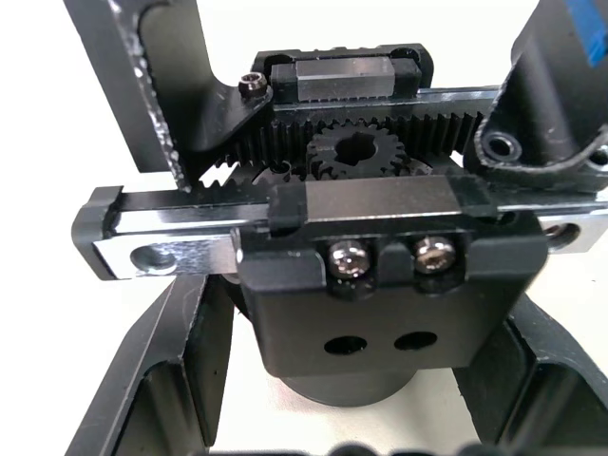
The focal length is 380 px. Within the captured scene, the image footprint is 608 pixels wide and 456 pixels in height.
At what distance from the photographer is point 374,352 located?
0.060m

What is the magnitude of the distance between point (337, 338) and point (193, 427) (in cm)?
3.2

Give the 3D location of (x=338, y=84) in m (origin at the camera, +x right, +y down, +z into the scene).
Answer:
(0.006, -0.026, 0.067)

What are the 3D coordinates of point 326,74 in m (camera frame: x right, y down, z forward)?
(0.004, -0.027, 0.067)

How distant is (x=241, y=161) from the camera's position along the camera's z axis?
0.225 ft

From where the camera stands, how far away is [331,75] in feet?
0.219

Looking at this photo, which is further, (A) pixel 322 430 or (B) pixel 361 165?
(A) pixel 322 430

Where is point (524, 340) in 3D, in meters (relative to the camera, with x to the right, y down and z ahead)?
(0.036, 0.019, 0.060)

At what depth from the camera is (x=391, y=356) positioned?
61 millimetres

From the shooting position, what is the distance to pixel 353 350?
60 millimetres

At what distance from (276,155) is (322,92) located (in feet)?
0.047

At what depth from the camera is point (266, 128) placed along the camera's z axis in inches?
2.65

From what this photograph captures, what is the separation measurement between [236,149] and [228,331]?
0.133 feet

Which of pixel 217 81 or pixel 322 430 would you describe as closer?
pixel 217 81

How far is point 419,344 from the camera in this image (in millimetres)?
60

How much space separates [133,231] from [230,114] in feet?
0.081

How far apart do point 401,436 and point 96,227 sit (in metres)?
0.085

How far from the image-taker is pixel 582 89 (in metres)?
0.046

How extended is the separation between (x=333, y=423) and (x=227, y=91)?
0.272 feet

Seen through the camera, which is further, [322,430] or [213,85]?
[322,430]

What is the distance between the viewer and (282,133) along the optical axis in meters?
0.068
